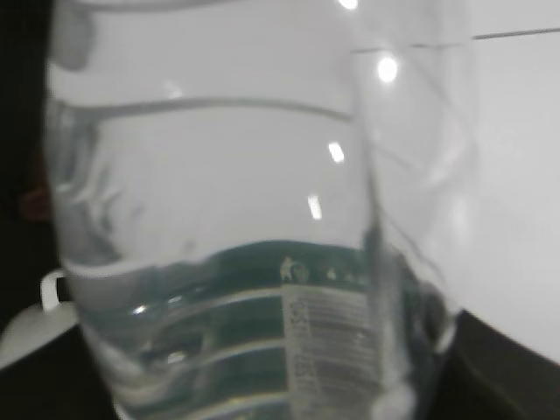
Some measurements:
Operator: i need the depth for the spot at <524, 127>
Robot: 35.0 cm
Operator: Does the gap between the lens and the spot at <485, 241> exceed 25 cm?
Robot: yes
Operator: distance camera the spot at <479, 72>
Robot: 36.9 cm
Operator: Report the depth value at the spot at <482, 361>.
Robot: 7.1 cm
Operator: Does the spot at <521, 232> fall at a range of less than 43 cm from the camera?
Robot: yes
